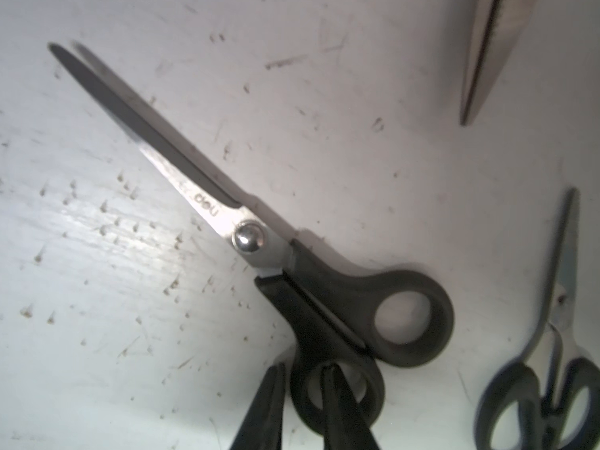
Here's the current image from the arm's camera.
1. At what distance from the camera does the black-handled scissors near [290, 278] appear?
3.2 inches
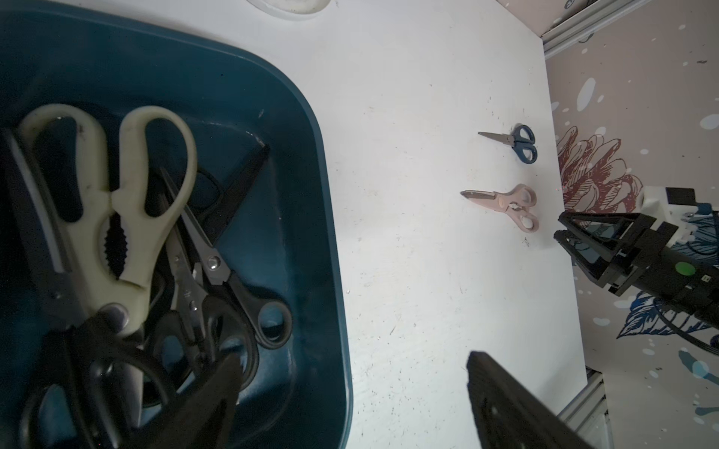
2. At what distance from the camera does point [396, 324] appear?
10.5 inches
